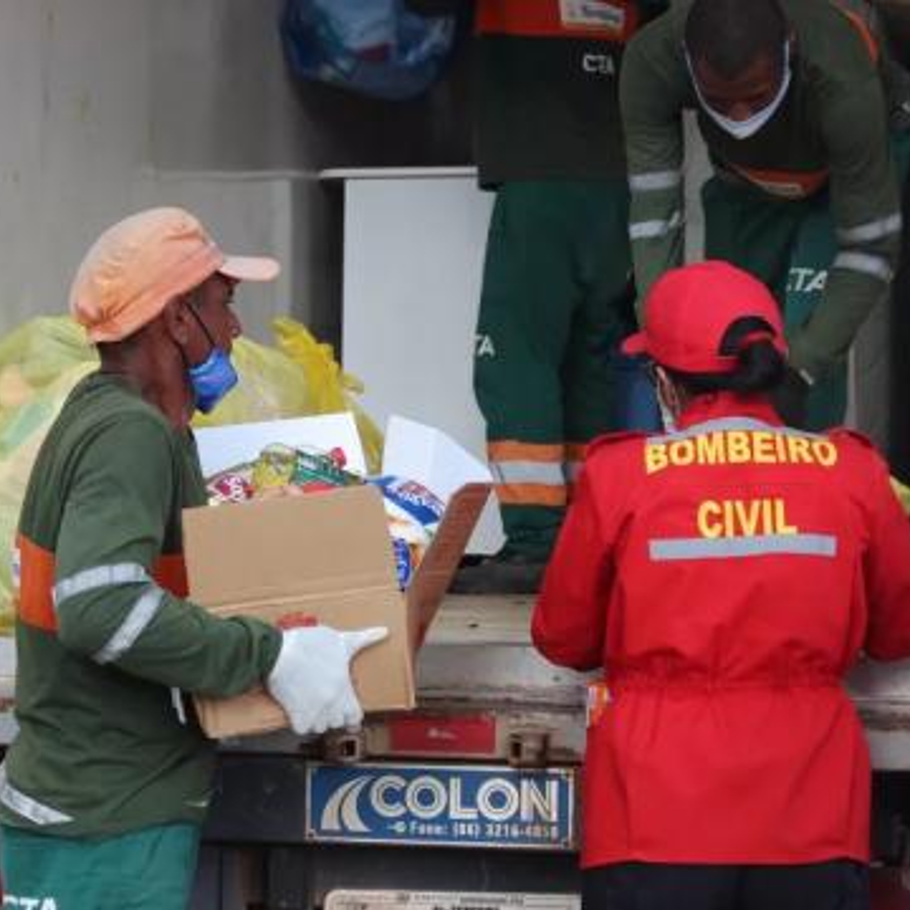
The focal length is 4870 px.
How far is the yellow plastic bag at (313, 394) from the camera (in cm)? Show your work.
Endpoints: (201, 416), (380, 468)
True size ≈ 35.5 cm
Size in pixels = sqrt((380 - 201)^2 + (468 - 416)^2) = 186 px
Distance = focal length * true size / size in pixels = 4870 * 35.5 / 186 = 929.5 cm
